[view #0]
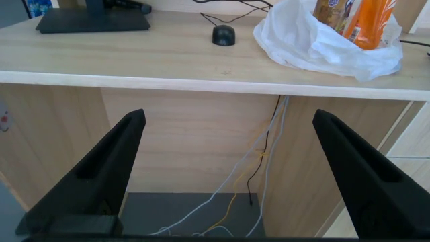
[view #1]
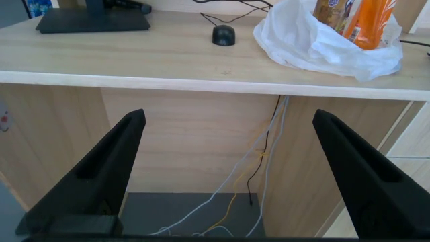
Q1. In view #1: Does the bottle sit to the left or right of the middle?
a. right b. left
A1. a

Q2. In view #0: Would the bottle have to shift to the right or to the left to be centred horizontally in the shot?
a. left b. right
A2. a

